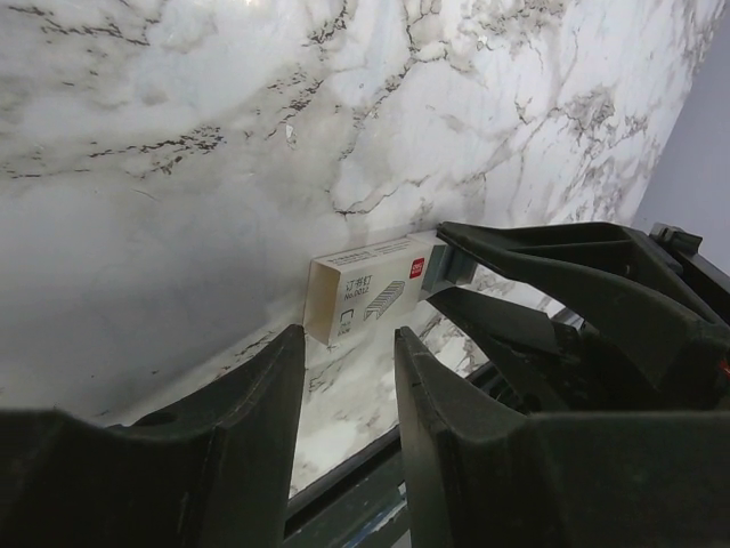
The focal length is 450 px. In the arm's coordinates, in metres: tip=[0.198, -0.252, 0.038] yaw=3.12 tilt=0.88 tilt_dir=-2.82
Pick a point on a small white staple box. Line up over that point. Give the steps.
Small white staple box: at (361, 285)
Spot straight below the gripper: (315, 315)
Offset right in the picture: about 0.017 m
Offset up in the picture: about 0.006 m
Picture right, in the arm's axes = (cos(yaw), sin(yaw)) = (cos(3.12), sin(3.12)) = (-1.000, 0.022)
Picture up, in the arm's axes = (-sin(yaw), cos(yaw)) = (-0.022, -1.000)
Move = offset right * picture right + offset up * picture up = 0.017 * (-1.000, 0.022) + 0.006 * (-0.022, -1.000) = (-0.017, -0.006) m
Target = tip + move = (0.198, -0.252) + (-0.017, -0.006) = (0.181, -0.258) m
Length of the move = sqrt((-0.017)^2 + (-0.006)^2) = 0.018 m
Lined up before moving (within 0.02 m)? 0.018 < 0.02, so yes
